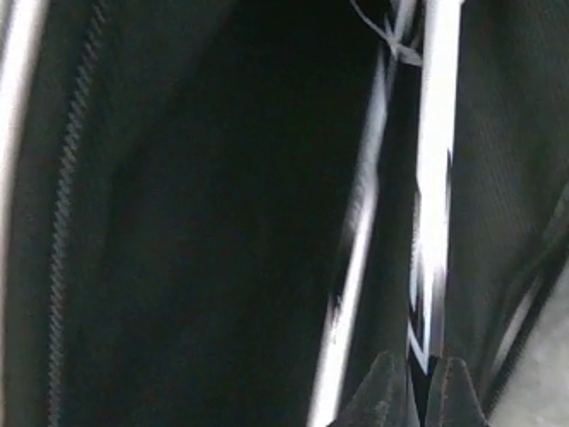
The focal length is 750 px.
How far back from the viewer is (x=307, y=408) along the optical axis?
0.288 metres

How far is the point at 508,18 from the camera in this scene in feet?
0.811

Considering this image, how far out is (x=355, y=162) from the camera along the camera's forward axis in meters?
0.284

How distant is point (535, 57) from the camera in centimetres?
24.8

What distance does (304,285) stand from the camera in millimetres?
284

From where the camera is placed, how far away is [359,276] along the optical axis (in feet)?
0.923

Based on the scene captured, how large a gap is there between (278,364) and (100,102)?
0.171m

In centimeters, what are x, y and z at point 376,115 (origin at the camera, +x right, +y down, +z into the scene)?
(3.5, -3.6, 28.1)

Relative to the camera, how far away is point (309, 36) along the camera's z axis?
273 mm

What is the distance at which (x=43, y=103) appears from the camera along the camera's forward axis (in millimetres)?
125

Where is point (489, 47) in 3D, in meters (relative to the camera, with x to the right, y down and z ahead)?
(0.069, -0.056, 0.248)

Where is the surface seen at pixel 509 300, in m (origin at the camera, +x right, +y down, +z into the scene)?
(0.081, 0.031, 0.258)

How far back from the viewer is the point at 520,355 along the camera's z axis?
0.275 meters
